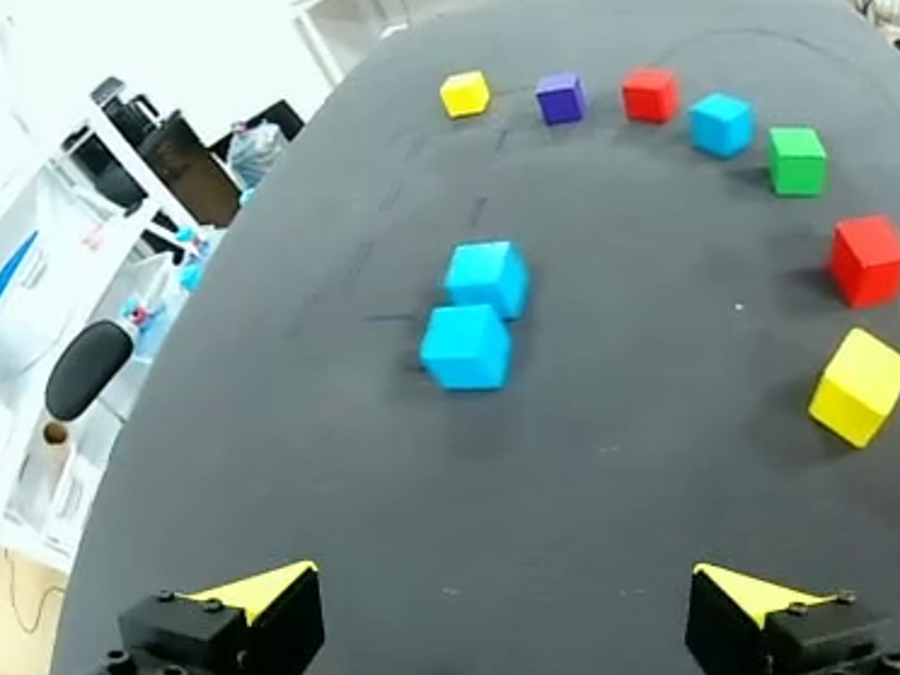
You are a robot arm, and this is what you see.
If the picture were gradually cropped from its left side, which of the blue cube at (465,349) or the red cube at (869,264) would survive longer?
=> the red cube
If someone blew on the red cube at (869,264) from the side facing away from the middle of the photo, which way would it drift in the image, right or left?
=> left
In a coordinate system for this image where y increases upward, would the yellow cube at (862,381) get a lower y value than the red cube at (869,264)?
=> yes
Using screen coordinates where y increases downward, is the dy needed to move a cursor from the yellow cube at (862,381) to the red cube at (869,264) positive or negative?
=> negative
